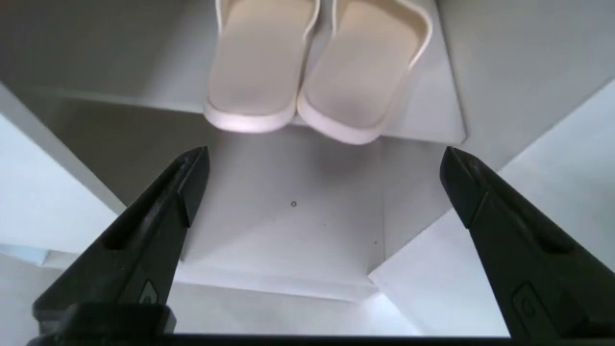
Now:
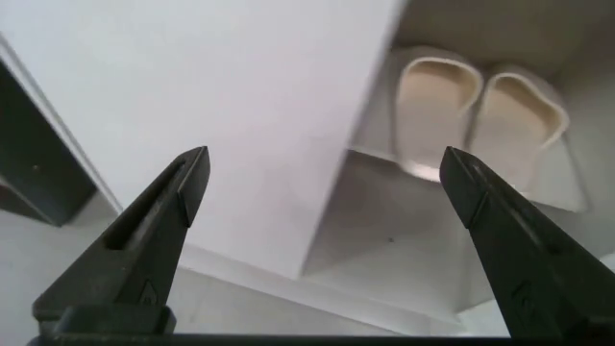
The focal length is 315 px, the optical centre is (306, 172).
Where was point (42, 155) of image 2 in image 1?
out of view
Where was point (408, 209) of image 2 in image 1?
[318, 163]
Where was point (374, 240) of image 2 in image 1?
[278, 206]
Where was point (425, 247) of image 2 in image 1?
[336, 203]
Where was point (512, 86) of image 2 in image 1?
out of view
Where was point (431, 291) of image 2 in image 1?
[343, 252]
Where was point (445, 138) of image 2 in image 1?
[277, 72]
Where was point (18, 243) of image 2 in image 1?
out of view
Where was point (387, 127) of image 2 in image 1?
[201, 69]
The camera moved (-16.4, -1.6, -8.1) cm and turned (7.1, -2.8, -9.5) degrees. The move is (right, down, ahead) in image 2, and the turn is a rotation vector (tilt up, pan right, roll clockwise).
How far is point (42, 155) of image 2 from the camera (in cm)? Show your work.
Same point in image 1: out of view, so can't triangulate
Estimated depth: about 56.0 cm
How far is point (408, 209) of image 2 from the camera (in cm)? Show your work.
Same point in image 1: (318, 163)
Lens distortion: small
Without the rotation = (318, 163) rotated by (-7.1, 2.8, 9.5) degrees = (332, 205)
Parallax in x = 332 - 408 = -76 px
Pixels from centre = 332 - 306 = 26 px
Depth = (focal length * move right - pixels from centre * move ahead) / parallax = (315 * (-16.4) - 26 * (-8.1)) / (-76) = (-5166 - (-210.6)) / (-76) = -4955.4 / (-76) = 65.2 cm
